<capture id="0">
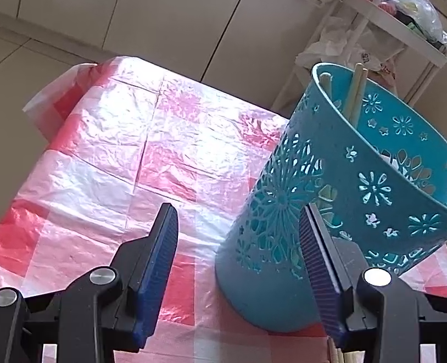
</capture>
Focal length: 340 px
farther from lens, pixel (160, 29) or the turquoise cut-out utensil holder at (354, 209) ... pixel (160, 29)
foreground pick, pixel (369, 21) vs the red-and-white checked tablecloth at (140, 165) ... the red-and-white checked tablecloth at (140, 165)
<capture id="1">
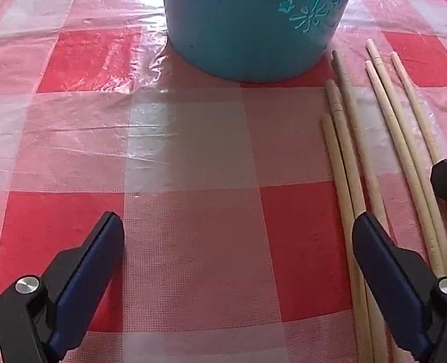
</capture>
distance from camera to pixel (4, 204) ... 126 millimeters
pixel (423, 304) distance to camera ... 70 millimeters
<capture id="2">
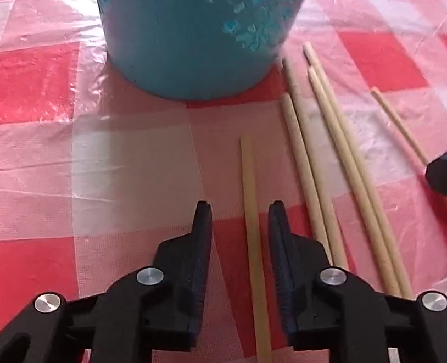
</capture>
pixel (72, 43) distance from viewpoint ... 169 millimeters
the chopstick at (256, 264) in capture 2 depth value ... 132 millimeters
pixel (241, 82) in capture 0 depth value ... 1143 millimeters
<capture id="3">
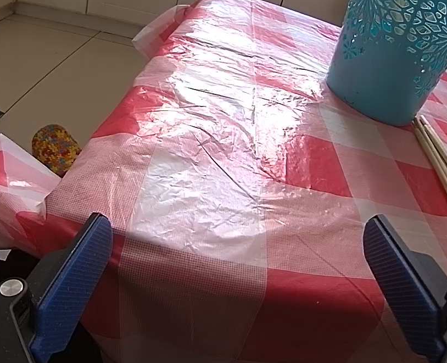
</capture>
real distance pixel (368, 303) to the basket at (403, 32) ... 208 millimeters
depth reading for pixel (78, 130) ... 806 millimeters
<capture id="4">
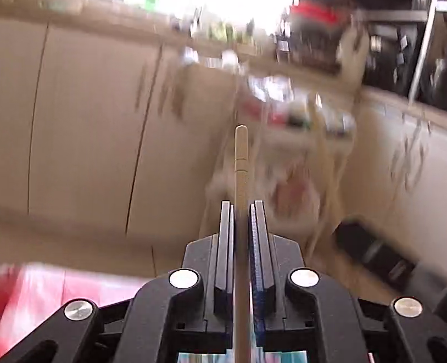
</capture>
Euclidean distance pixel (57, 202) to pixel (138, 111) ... 448 millimeters
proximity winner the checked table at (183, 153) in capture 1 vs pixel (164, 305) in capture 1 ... pixel (164, 305) in capture 1
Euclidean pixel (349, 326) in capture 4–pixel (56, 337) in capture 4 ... 63 millimeters
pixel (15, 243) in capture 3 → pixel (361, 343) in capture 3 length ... 164 millimeters
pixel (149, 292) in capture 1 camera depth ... 117 millimeters
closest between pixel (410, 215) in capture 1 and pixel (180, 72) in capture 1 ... pixel (410, 215) in capture 1
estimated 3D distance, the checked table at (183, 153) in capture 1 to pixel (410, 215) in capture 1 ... 106 millimeters
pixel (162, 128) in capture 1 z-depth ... 153 millimeters
